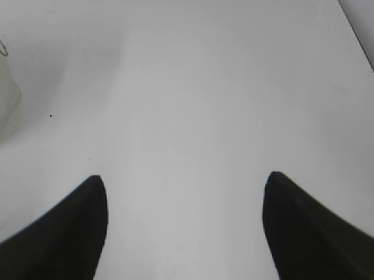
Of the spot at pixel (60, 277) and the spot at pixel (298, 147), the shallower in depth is the spot at pixel (60, 277).
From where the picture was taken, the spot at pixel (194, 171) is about 0.361 metres away.
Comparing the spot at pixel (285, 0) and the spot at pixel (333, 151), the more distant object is the spot at pixel (285, 0).
